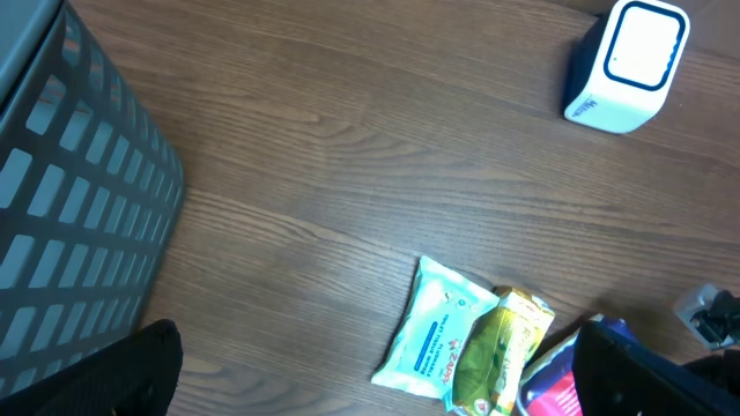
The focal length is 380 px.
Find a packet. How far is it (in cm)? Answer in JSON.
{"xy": [448, 302], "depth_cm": 37.3}
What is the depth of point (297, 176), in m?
0.413
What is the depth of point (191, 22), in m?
0.441
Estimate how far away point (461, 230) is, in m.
0.417
